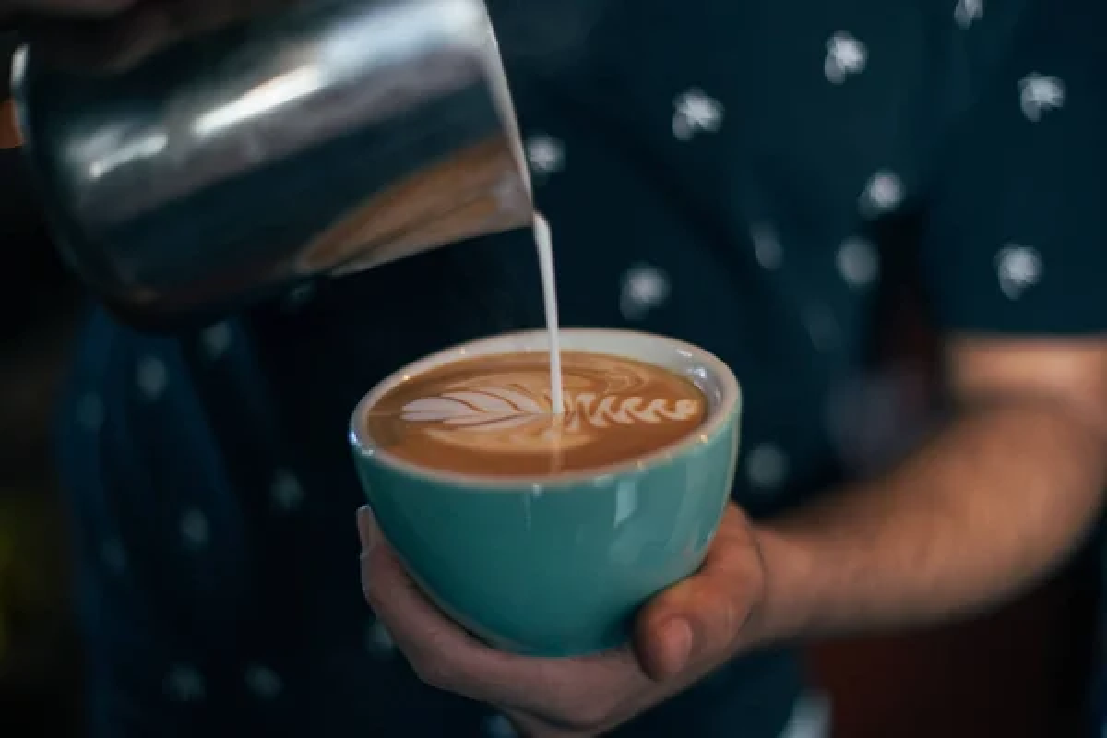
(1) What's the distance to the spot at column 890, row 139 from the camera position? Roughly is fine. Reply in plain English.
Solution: The range from the camera to the spot at column 890, row 139 is 62 cm.
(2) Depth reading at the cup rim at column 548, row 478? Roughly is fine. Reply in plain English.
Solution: The z-distance from the camera to the cup rim at column 548, row 478 is 44 cm.
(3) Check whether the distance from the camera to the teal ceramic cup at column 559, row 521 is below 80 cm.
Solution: yep
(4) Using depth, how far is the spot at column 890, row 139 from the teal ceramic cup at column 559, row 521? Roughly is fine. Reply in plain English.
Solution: The distance of the spot at column 890, row 139 from the teal ceramic cup at column 559, row 521 is about 25 cm.
